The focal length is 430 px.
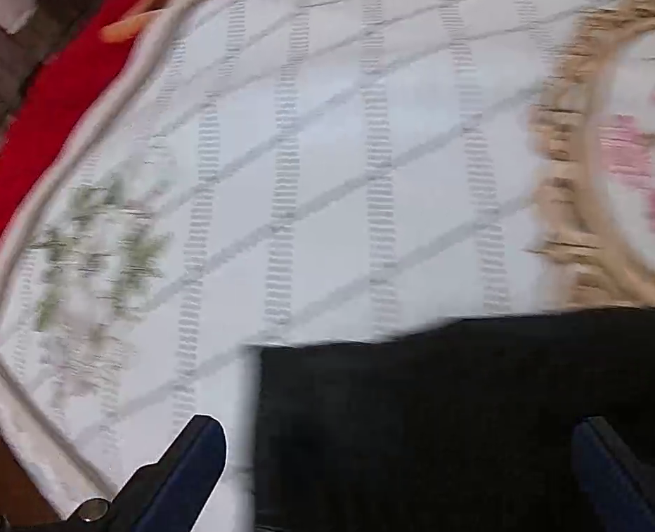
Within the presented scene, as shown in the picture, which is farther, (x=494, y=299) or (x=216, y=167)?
(x=216, y=167)

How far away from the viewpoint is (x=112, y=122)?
1.033 feet

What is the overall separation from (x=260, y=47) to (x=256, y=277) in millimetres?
174

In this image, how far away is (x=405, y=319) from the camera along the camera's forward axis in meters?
0.198

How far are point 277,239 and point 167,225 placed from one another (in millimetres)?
83

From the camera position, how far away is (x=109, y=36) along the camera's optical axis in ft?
1.207

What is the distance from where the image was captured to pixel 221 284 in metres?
0.238

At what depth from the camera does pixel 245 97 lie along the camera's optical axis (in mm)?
274

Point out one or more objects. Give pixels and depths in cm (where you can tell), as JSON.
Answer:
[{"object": "red blanket", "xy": [62, 85]}, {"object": "black garment", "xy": [498, 450]}, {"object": "white checked bedspread", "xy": [322, 134], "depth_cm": 24.5}]

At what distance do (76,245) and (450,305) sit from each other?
0.883 feet

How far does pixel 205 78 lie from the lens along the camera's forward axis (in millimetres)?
293

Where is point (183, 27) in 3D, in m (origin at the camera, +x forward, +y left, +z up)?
(0.318, 0.131, 0.206)

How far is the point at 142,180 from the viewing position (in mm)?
284

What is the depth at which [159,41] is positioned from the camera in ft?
1.046

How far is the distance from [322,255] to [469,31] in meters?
0.169

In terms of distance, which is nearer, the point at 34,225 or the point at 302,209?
the point at 302,209

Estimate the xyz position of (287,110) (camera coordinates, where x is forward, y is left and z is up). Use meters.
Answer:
(0.258, 0.027, 0.097)

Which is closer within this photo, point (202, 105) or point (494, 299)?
point (494, 299)
